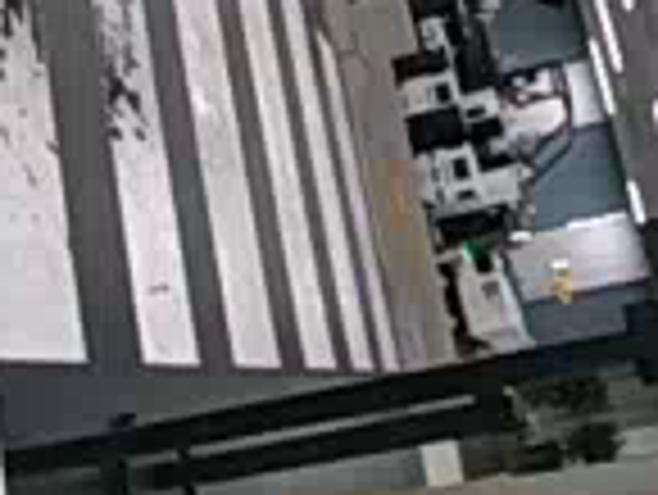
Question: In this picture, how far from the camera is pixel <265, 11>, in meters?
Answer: 4.89 m

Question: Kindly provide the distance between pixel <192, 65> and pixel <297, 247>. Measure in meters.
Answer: 1.22 m

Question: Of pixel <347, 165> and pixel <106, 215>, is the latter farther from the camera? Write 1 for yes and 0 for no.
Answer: 0

